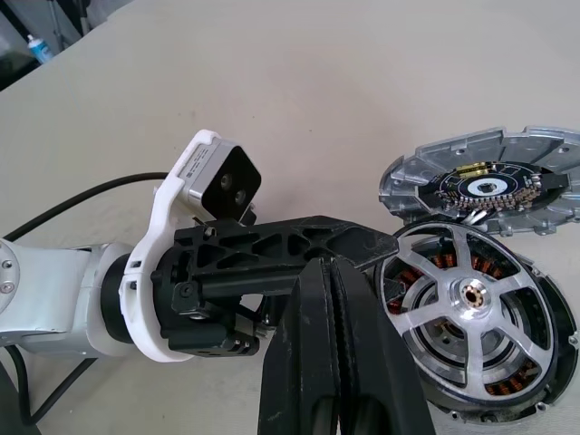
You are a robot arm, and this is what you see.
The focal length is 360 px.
[request] distance from camera to the spoked rotor @ x=472, y=335? Round it. Reply in plain English.
[reply] The estimated depth of the spoked rotor @ x=472, y=335 from the camera is 16 cm.
[request] How much extra depth does pixel x=236, y=367 have over the lid @ x=489, y=181? Round it. Reply in plain English.
[reply] The distance from the camera to pixel x=236, y=367 exceeds that to the lid @ x=489, y=181 by 6 cm.
[request] how far the lid @ x=489, y=181 from the spoked rotor @ x=472, y=335
Round it. Reply in plain English.
[reply] The real-world distance between the lid @ x=489, y=181 and the spoked rotor @ x=472, y=335 is approximately 7 cm.
[request] Tell me which of pixel x=288, y=207 and pixel x=212, y=347 sits nearer to the lens. Reply in plain English.
[reply] For pixel x=288, y=207 versus pixel x=212, y=347, closer to the camera is pixel x=212, y=347.
[request] Pixel x=415, y=232 is how far from the camera? Round it. Reply in plain English.
[reply] The range from the camera to pixel x=415, y=232 is 19 cm.
[request] Need to know if pixel x=80, y=265 is further from the camera than pixel x=248, y=240. (Y/N)
[reply] Y
[request] Depth estimate for pixel x=461, y=203, please. Round it. Reply in plain English.
[reply] The distance from the camera to pixel x=461, y=203 is 17 cm.
[request] How much distance lies between pixel x=212, y=347 and pixel x=461, y=203, point to point? Round it. Reply in plain English.
[reply] Going straight from pixel x=212, y=347 to pixel x=461, y=203 covers 13 cm.
